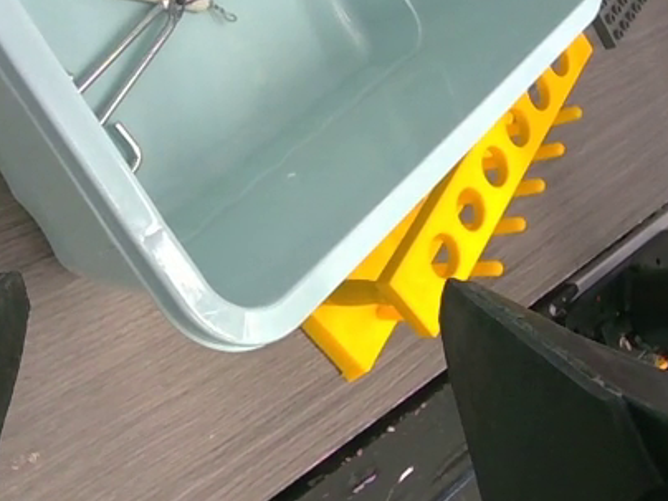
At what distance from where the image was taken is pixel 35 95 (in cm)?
17.3

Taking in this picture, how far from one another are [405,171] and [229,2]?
0.600ft

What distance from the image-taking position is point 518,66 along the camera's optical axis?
0.308m

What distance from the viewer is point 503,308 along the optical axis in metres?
0.122

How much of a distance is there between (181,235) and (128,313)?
0.047 meters

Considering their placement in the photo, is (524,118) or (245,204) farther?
(524,118)

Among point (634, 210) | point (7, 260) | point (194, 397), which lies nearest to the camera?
point (7, 260)

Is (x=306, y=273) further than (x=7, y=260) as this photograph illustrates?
No

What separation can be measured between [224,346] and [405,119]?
0.155 m

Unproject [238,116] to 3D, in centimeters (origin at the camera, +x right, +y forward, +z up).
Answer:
(-5.3, 38.4, 7.4)

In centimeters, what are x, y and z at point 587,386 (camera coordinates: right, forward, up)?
(3.0, 9.2, -1.6)

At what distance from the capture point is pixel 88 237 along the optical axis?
0.822ft

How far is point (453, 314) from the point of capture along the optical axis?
14.4cm

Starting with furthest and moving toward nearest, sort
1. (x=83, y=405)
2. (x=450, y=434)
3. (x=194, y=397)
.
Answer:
(x=450, y=434) > (x=194, y=397) > (x=83, y=405)

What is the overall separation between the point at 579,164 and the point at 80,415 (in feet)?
1.475

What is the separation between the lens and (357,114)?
1.228 ft

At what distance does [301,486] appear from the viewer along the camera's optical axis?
405mm

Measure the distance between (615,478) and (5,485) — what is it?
0.283 meters

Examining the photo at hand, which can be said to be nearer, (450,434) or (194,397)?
(194,397)

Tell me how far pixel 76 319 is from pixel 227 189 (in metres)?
0.099

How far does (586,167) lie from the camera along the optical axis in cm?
61.3

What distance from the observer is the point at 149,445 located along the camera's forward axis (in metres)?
0.343

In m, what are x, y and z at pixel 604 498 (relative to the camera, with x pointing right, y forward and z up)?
(0.031, 0.089, -0.028)
